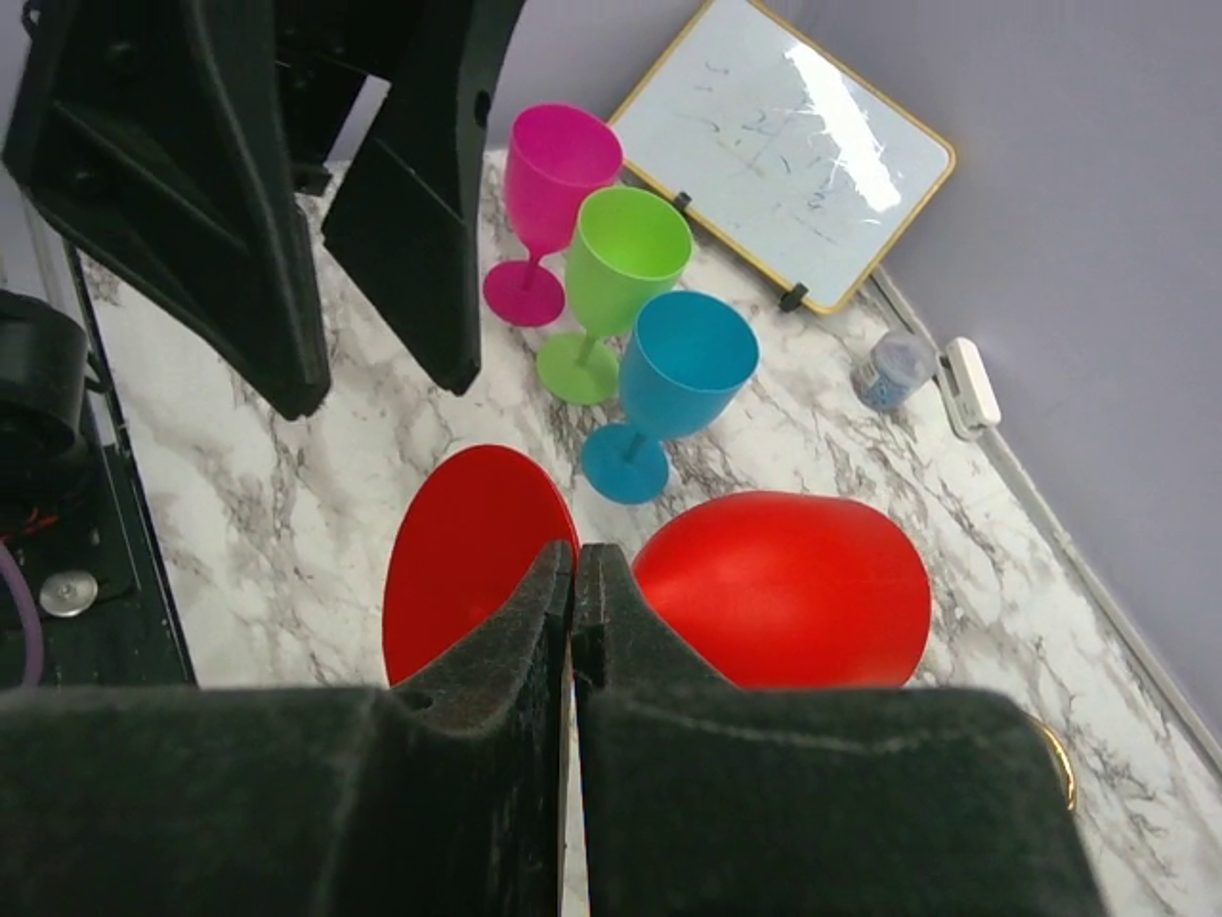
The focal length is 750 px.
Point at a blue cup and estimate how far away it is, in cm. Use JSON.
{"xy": [694, 352], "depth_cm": 53.3}
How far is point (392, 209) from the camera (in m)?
0.21
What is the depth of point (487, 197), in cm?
71.5
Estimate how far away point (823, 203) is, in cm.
73.8
